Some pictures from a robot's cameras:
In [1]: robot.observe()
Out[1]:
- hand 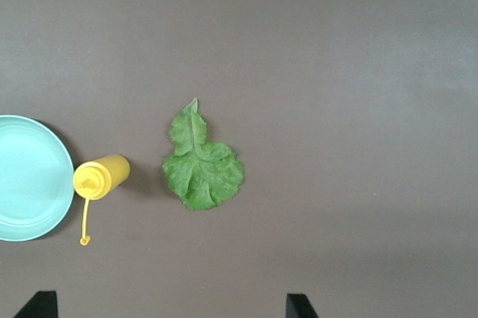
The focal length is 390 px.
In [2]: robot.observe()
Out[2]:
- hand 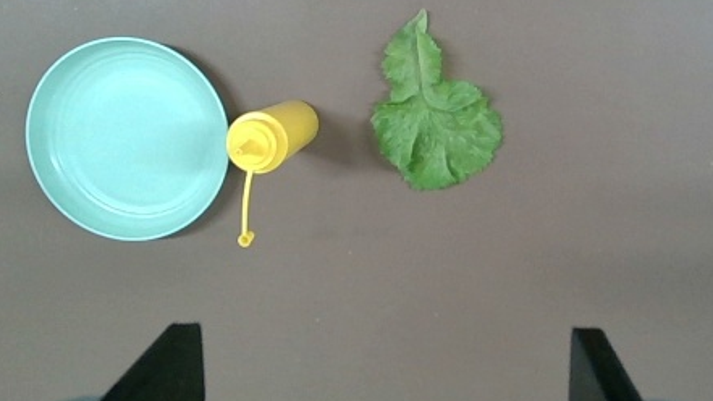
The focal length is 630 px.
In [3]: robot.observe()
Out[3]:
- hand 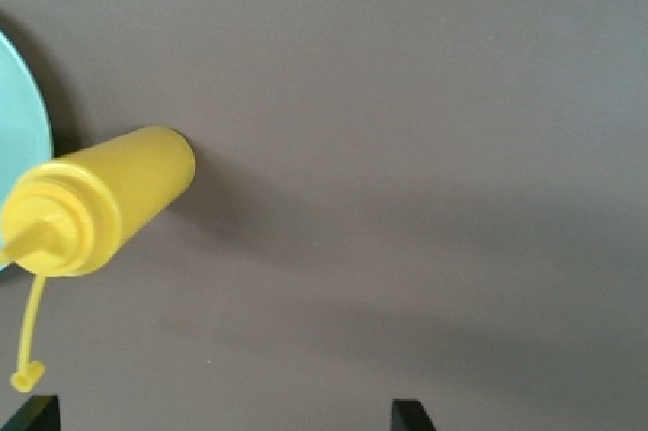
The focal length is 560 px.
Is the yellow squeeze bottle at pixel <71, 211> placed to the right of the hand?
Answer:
No
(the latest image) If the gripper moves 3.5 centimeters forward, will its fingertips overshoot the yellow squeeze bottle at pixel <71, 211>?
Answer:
No
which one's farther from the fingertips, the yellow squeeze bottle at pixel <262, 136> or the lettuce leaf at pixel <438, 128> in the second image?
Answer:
lettuce leaf
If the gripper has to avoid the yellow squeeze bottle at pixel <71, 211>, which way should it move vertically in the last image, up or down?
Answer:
down
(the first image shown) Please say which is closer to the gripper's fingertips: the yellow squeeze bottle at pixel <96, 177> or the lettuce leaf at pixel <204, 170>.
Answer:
yellow squeeze bottle
